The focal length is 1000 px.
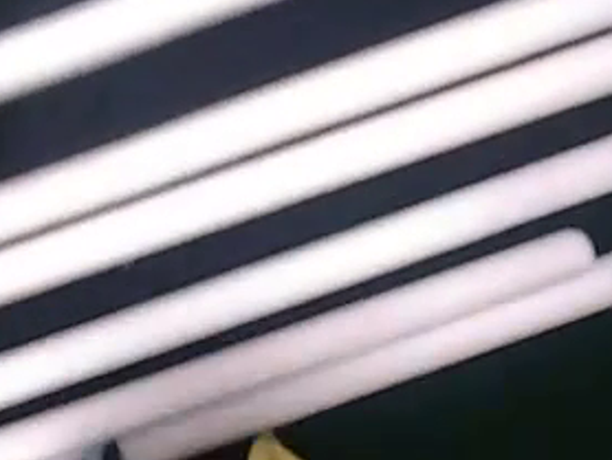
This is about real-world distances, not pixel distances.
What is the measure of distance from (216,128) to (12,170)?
2.2cm

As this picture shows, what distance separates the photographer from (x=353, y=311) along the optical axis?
0.363ft

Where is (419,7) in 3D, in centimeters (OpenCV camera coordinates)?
(1.1, -2.2, 10.4)

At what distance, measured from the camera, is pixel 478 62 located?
0.105 m

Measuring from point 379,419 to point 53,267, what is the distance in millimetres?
43

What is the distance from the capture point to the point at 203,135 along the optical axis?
9.9 cm

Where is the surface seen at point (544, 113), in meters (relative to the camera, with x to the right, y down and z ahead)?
(0.024, -0.012, 0.109)

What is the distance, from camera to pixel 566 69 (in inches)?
4.22

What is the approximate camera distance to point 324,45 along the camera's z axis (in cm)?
10.4

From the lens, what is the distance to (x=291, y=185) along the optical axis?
10.3 centimetres

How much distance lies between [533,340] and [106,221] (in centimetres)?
5.1

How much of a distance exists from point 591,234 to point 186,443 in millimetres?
50

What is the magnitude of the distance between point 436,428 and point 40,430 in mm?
46

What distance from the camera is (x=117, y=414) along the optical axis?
109 mm

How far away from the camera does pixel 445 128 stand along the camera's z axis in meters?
0.107

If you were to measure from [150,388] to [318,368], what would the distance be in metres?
0.019

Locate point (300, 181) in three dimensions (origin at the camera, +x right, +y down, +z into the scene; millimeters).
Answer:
(-1, -5, 104)

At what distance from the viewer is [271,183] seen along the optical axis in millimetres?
103
